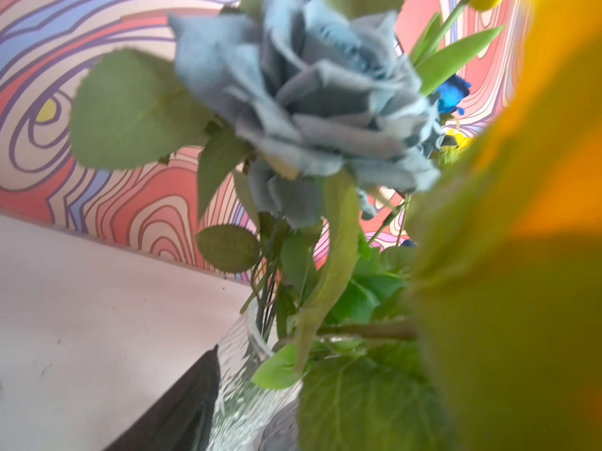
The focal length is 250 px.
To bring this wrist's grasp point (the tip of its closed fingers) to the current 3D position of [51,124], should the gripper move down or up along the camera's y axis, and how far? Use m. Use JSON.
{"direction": "up", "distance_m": 0.172}

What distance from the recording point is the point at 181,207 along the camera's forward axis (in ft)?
1.562

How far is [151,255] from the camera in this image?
487mm

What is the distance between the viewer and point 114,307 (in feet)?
1.152

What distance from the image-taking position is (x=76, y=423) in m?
0.248

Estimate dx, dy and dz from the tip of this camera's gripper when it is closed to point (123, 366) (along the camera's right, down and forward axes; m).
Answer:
(-0.208, 0.101, 0.210)

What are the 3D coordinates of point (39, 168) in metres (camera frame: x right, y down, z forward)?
(-0.351, -0.073, 0.370)

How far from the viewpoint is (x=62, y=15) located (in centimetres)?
30.9

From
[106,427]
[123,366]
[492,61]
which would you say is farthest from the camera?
[492,61]

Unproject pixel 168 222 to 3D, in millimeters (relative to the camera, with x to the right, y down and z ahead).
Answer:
(-238, -5, 480)

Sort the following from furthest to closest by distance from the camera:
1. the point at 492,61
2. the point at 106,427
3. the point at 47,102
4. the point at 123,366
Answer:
the point at 492,61 → the point at 47,102 → the point at 123,366 → the point at 106,427

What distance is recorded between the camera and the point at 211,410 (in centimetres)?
9.1

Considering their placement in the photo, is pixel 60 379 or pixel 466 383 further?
pixel 60 379

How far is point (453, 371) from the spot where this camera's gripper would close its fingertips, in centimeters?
4.9

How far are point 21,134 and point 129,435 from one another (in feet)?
1.465

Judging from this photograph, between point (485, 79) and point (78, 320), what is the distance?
3.020ft

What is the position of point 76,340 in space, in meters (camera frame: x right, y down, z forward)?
(-0.243, 0.117, 0.297)

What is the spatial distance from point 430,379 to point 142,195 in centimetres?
48.2

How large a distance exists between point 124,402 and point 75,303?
129mm

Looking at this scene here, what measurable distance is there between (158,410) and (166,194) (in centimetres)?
43.9

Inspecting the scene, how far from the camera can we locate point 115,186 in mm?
416

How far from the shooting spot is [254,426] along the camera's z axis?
183 millimetres

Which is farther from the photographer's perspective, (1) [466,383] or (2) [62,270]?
(2) [62,270]

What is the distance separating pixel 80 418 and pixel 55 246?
0.220 m

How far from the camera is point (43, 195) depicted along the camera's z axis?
15.20 inches

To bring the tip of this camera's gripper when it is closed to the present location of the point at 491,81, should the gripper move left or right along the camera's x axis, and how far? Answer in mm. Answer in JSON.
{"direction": "right", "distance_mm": 502}

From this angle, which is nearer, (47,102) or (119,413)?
(119,413)
